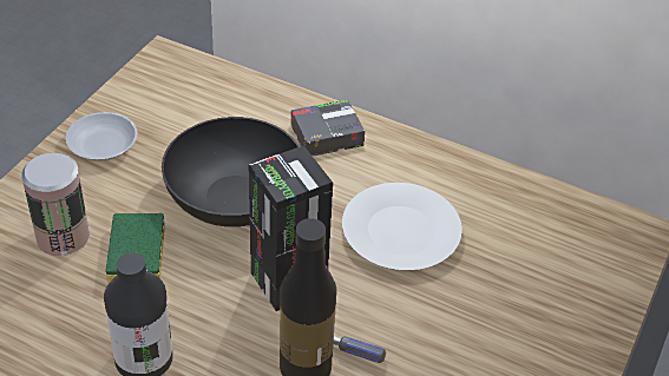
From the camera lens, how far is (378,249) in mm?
1338

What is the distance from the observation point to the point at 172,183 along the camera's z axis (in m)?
1.371

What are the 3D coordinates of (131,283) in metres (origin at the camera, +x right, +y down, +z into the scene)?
(-0.212, 0.100, 1.101)

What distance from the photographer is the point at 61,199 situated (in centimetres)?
124.8

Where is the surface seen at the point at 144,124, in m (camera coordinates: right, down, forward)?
(-0.271, -0.091, 1.498)

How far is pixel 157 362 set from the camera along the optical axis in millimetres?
1177

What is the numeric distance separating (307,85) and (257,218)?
0.639 m

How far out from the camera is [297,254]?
1.066m

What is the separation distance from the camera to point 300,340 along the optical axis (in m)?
1.132

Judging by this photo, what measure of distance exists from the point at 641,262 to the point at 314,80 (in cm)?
67.8

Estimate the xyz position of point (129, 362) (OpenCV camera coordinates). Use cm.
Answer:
(-22.7, 19.3, 116.7)

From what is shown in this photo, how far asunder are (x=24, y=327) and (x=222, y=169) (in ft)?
1.128

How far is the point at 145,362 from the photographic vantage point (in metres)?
1.167

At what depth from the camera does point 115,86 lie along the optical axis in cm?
155.5

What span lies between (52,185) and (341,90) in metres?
0.668

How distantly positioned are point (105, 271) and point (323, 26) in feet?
2.001

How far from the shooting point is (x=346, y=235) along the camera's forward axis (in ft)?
4.405
